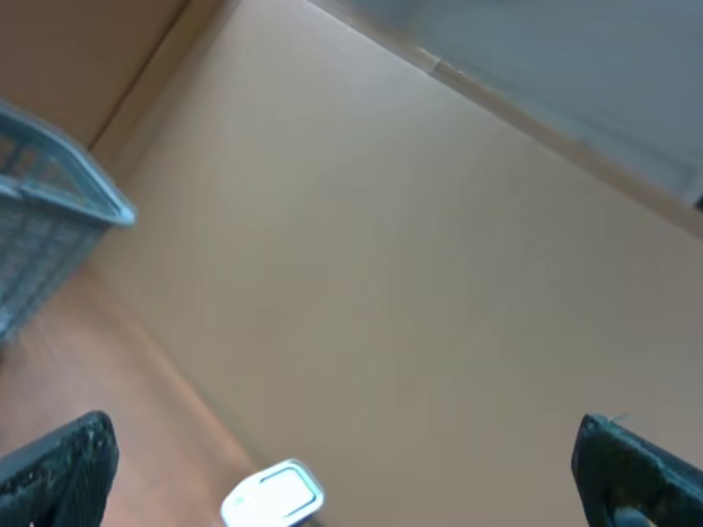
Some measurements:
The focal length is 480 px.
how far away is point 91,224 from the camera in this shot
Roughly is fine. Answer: It's about 60 centimeters away.
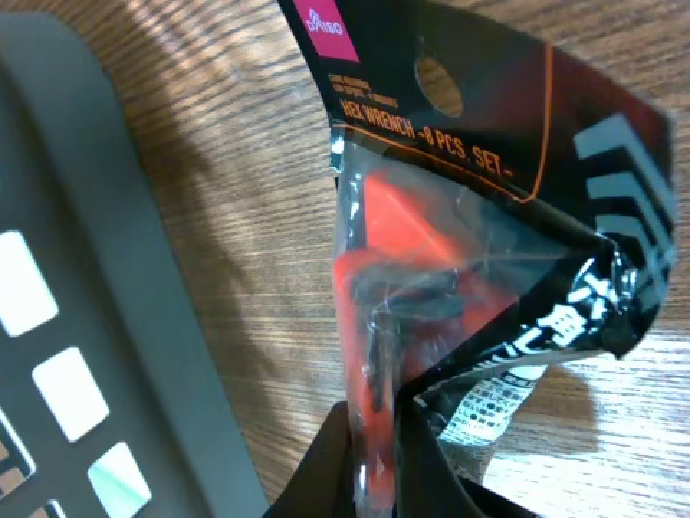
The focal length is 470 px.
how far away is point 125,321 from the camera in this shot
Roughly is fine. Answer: It's about 16 centimeters away.
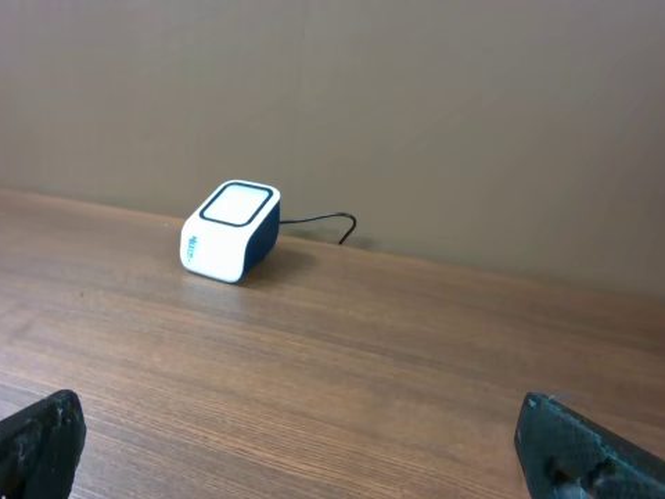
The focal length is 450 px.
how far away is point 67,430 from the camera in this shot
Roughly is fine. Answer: It's about 9 centimeters away.
